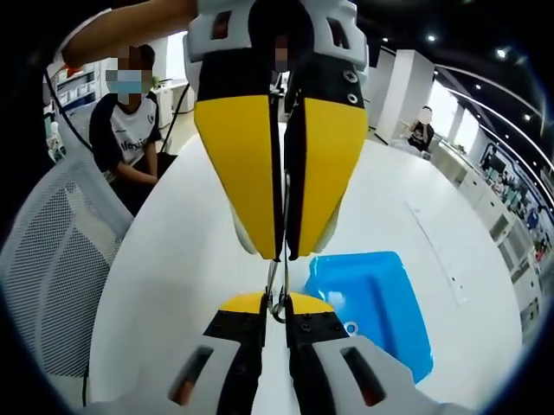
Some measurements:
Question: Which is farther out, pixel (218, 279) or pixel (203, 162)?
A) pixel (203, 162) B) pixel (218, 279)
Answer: A)

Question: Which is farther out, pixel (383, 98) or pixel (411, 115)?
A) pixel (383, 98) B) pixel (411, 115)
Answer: A)

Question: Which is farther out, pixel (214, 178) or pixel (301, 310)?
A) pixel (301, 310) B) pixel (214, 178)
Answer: B)

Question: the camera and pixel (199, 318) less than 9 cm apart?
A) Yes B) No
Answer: B)

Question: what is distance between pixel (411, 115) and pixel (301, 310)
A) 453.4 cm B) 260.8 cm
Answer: A)

